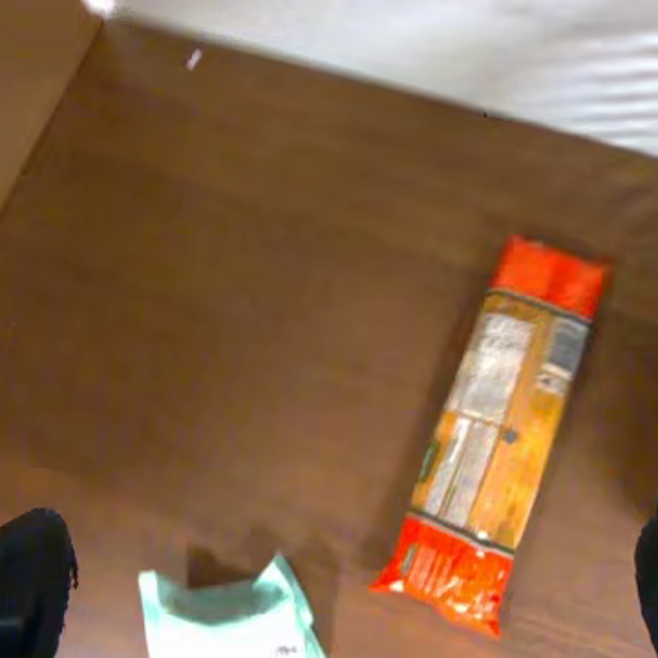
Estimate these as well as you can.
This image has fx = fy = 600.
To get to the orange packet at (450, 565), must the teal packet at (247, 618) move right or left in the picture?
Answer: Right.
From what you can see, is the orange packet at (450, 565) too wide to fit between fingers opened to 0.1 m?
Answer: No.
